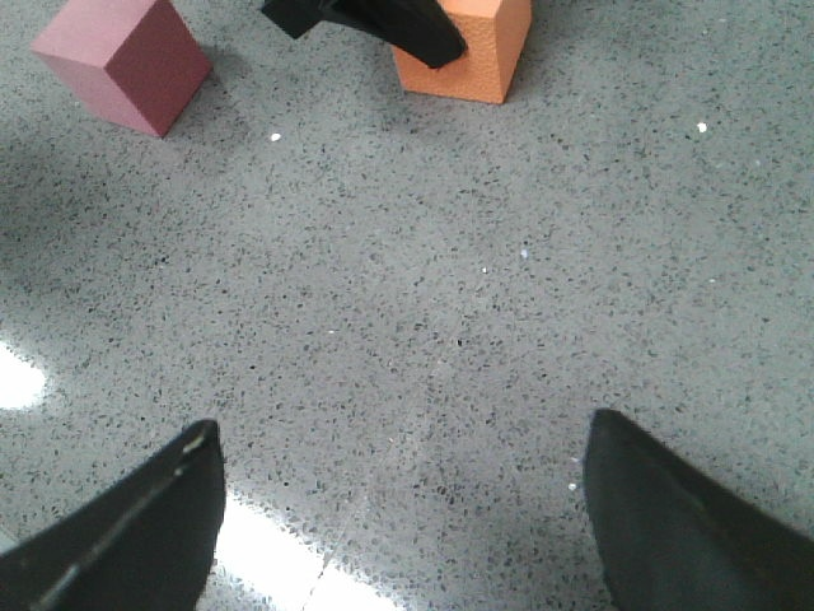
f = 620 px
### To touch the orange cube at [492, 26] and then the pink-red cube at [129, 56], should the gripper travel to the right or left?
left

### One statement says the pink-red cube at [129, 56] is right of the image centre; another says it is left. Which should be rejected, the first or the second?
the first

